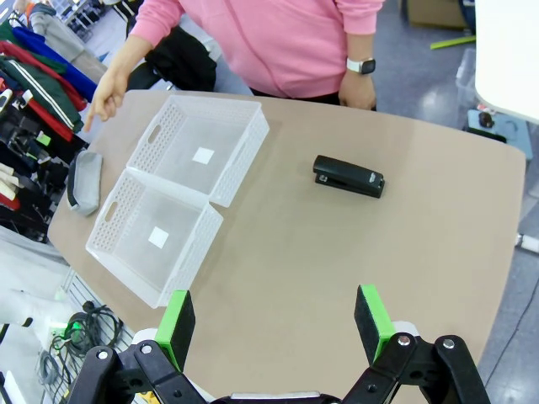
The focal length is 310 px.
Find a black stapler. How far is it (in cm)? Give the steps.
Position in the image: (349, 176)
Opposite edges: (312, 167), (383, 185)
Apparent size = sqrt((383 - 312)^2 + (185 - 167)^2) = 73 px
Physical size: about 11.8 cm
Depth = focal length * physical size / apparent size = 310 * 11.8 / 73 = 50.1 cm
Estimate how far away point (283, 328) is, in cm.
46.0
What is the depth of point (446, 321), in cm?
36.7
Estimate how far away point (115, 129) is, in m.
0.91
